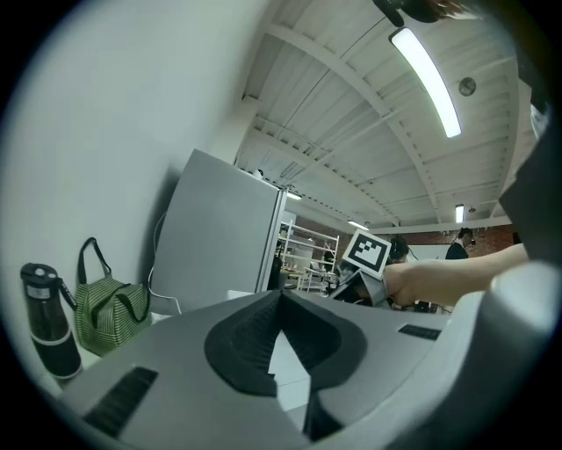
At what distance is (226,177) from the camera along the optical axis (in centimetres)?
72.7

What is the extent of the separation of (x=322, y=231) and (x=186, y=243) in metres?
5.34

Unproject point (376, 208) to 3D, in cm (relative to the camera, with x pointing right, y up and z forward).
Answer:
(334.5, 47.7, 404.9)

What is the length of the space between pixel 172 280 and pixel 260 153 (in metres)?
3.42

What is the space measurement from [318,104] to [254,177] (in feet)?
6.16

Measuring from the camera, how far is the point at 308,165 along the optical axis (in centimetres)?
294.9

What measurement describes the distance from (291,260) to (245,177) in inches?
170.42

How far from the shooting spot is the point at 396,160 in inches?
82.49

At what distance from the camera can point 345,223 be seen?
5.87 m

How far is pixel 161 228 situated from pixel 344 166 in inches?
138.33

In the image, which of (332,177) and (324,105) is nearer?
(324,105)

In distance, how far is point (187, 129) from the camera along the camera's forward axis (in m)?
0.64

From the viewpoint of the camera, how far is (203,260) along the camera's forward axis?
644 mm

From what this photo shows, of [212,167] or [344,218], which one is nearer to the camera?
[212,167]

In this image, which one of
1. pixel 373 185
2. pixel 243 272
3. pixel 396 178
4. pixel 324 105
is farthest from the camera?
pixel 373 185

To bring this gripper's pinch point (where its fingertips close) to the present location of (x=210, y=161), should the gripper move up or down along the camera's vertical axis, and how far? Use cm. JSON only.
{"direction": "up", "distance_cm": 40.5}

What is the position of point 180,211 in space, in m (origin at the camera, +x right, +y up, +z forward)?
(-0.515, 0.056, 0.584)

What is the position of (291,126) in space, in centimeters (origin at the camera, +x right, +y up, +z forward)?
(21.1, 182.6, 218.4)

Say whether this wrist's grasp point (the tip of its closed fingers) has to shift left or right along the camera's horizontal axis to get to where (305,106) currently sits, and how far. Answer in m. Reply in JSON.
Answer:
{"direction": "right", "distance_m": 0.383}

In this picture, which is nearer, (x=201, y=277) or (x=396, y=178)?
(x=201, y=277)

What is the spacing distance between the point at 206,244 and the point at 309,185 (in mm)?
4005

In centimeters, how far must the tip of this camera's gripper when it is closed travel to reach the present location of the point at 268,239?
76.2

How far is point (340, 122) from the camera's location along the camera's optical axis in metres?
1.82

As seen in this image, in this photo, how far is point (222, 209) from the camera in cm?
71.6

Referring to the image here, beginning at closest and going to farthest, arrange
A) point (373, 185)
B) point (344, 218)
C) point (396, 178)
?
point (396, 178) < point (373, 185) < point (344, 218)

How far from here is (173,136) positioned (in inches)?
20.72

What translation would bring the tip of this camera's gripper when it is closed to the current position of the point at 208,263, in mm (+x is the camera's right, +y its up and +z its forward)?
(-406, -172, 549)
